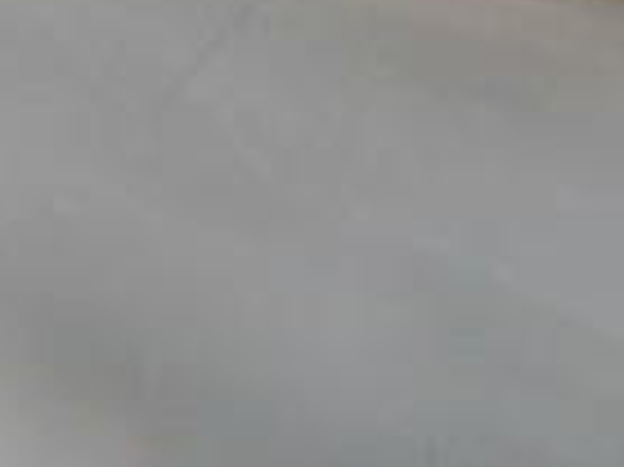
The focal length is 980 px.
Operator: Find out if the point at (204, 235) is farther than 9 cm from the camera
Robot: Yes.
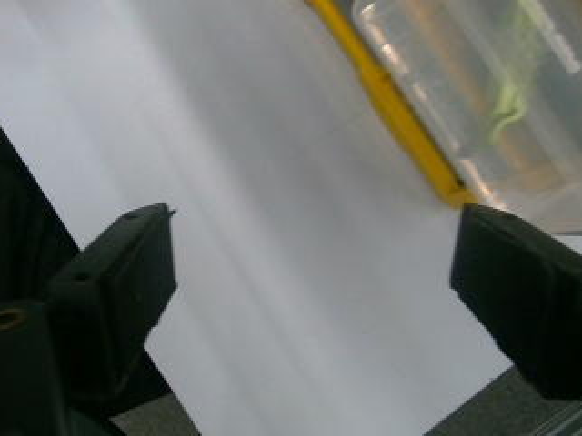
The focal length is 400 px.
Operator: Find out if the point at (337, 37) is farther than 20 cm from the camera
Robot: Yes.
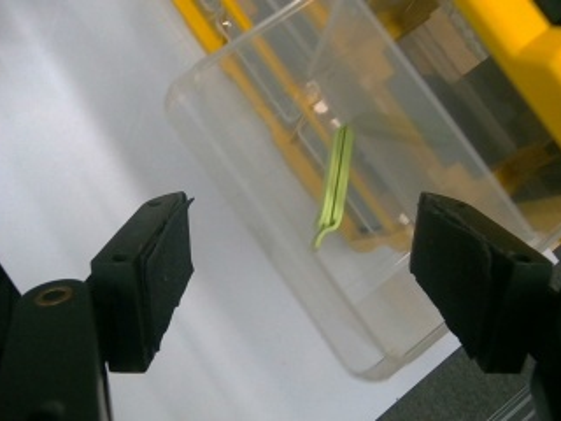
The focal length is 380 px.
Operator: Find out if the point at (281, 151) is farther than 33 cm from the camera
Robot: Yes.
